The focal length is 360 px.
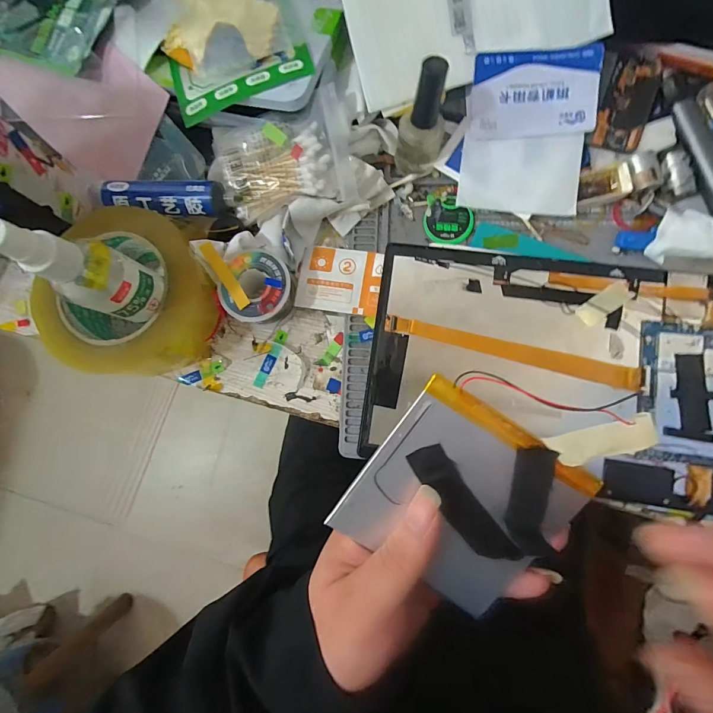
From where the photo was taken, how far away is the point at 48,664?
2.736 feet

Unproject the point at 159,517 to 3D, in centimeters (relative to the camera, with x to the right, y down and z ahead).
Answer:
(-60.8, 49.8, 112.7)

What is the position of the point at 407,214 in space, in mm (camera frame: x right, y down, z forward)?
(40, -112, 287)

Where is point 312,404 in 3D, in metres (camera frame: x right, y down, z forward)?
(-0.034, 0.038, 0.283)

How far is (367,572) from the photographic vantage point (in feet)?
0.570

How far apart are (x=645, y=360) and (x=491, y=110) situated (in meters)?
0.206

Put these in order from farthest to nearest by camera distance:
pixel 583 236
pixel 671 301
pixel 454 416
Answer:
pixel 583 236 > pixel 671 301 > pixel 454 416

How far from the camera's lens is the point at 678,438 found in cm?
24.0

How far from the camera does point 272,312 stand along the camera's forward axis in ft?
0.870

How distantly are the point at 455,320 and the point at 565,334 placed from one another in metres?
0.074

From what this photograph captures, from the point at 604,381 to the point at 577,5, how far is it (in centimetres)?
25.6

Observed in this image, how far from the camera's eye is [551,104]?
26.1cm

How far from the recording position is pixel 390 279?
0.889ft

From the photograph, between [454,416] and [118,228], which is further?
[118,228]

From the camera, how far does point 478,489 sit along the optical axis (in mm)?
175

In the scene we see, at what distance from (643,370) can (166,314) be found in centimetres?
32.9

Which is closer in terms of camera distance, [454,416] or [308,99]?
[454,416]

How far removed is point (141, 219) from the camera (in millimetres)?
259

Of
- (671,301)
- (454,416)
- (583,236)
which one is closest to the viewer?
(454,416)

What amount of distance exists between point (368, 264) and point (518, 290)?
4.39 inches

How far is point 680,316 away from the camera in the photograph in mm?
246

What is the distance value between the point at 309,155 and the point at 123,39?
16.6 cm
